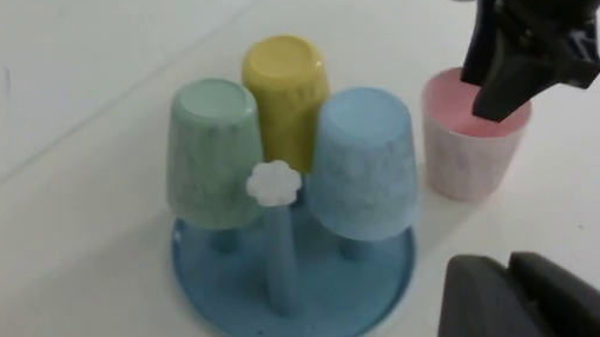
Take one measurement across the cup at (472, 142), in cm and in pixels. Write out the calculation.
True size ~ 7.2 cm
Opposite edges: (423, 118), (511, 161)
Size in the image = sqrt((511 - 423)**2 + (161 - 118)**2) = 98 px
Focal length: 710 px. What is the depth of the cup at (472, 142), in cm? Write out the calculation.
Depth = focal length * true size / size in the image = 710 * 7.2 / 98 = 52.2 cm
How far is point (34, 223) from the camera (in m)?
0.63
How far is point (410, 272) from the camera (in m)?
0.54
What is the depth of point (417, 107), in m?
0.67
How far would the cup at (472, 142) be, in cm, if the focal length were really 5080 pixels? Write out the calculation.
Depth = focal length * true size / size in the image = 5080 * 7.2 / 98 = 373.2 cm
